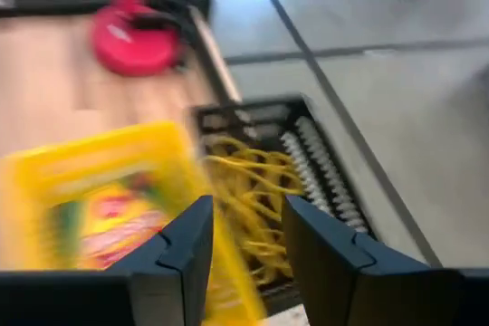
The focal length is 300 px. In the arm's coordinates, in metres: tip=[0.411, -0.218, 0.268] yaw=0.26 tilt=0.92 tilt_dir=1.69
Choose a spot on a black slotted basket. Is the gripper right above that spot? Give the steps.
Black slotted basket: at (264, 121)
Spot straight below the gripper: (191, 300)
Gap right in the image ≈ 0.042 m
Gap up in the image ≈ 0.126 m
Image right, in the arm's axes = (cos(yaw), sin(yaw)) = (cos(0.26), sin(0.26)) = (0.966, 0.257)
Image up, in the arm's axes = (-sin(yaw), cos(yaw)) = (-0.257, 0.966)
Move = gap right × image right + gap up × image up = 0.042 × (0.966, 0.257) + 0.126 × (-0.257, 0.966) = (0.008, 0.133) m
Target = tip + move = (0.411, -0.218) + (0.008, 0.133) = (0.419, -0.085) m
Distance to move = √(0.008² + 0.133²) = 0.133 m
Lined up (within 0.02 m)? 0.133 ≥ 0.02, so no
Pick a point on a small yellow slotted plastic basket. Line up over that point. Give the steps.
Small yellow slotted plastic basket: at (41, 176)
Spot straight below the gripper: (191, 300)
Gap right in the image ≈ -0.115 m
Gap up in the image ≈ 0.048 m
Image right, in the arm's axes = (cos(yaw), sin(yaw)) = (cos(0.26), sin(0.26)) = (0.966, 0.257)
Image up, in the arm's axes = (-sin(yaw), cos(yaw)) = (-0.257, 0.966)
Move = gap right × image right + gap up × image up = -0.115 × (0.966, 0.257) + 0.048 × (-0.257, 0.966) = (-0.123, 0.017) m
Target = tip + move = (0.411, -0.218) + (-0.123, 0.017) = (0.288, -0.201) m
Distance to move = √((-0.123)² + 0.017²) = 0.124 m
Already lined up (within 0.02 m)? 0.124 ≥ 0.02, so no
